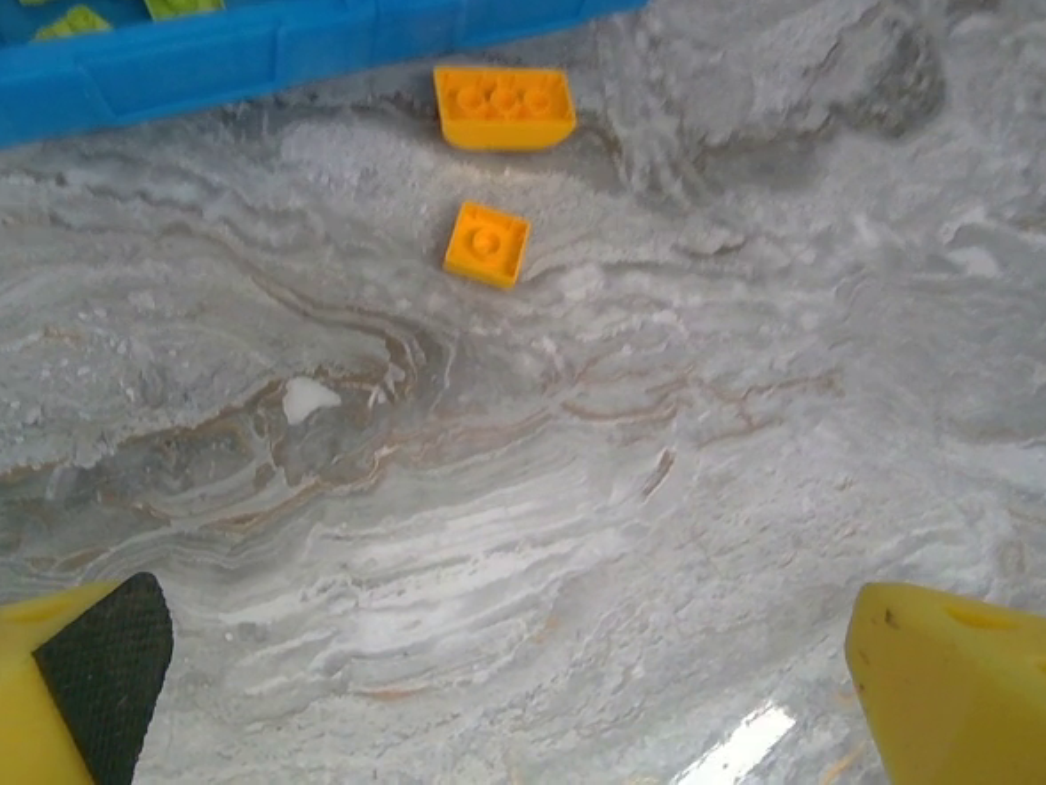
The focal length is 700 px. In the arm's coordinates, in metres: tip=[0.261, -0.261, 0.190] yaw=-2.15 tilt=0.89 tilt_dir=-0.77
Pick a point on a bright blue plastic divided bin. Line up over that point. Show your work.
Bright blue plastic divided bin: pixel (324, 4)
Where the gripper would land: (391, 651)
Offset right in the image: about -0.046 m
Offset up in the image: about 0.234 m
Image right, in the arm's axes = (cos(yaw), sin(yaw)) = (cos(-2.15), sin(-2.15)) = (-0.547, -0.837)
Image up, in the arm's axes = (-sin(yaw), cos(yaw)) = (0.837, -0.547)
Move = offset right * image right + offset up * image up = -0.046 * (-0.547, -0.837) + 0.234 * (0.837, -0.547) = (0.221, -0.089) m
Target = tip + move = (0.261, -0.261) + (0.221, -0.089) = (0.482, -0.350) m
Length of the move = sqrt(0.221^2 + (-0.089)^2) = 0.238 m
Already lined up (within 0.02 m)? 0.238 >= 0.02, so no
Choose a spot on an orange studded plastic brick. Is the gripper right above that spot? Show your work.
Orange studded plastic brick: pixel (492, 109)
Where the gripper would land: (391, 651)
Offset right in the image: about 0.029 m
Offset up in the image: about 0.231 m
Image right, in the arm's axes = (cos(yaw), sin(yaw)) = (cos(-2.15), sin(-2.15)) = (-0.547, -0.837)
Image up, in the arm's axes = (-sin(yaw), cos(yaw)) = (0.837, -0.547)
Move = offset right * image right + offset up * image up = 0.029 * (-0.547, -0.837) + 0.231 * (0.837, -0.547) = (0.177, -0.151) m
Target = tip + move = (0.261, -0.261) + (0.177, -0.151) = (0.438, -0.412) m
Length of the move = sqrt(0.177^2 + (-0.151)^2) = 0.233 m
Lined up (within 0.02 m)? 0.233 >= 0.02, so no
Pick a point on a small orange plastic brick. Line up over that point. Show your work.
Small orange plastic brick: pixel (489, 238)
Where the gripper would land: (391, 651)
Offset right in the image: about 0.031 m
Offset up in the image: about 0.168 m
Image right, in the arm's axes = (cos(yaw), sin(yaw)) = (cos(-2.15), sin(-2.15)) = (-0.547, -0.837)
Image up, in the arm's axes = (-sin(yaw), cos(yaw)) = (0.837, -0.547)
Move = offset right * image right + offset up * image up = 0.031 * (-0.547, -0.837) + 0.168 * (0.837, -0.547) = (0.124, -0.118) m
Target = tip + move = (0.261, -0.261) + (0.124, -0.118) = (0.385, -0.379) m
Length of the move = sqrt(0.124^2 + (-0.118)^2) = 0.171 m
Already lined up (within 0.02 m)? 0.171 >= 0.02, so no
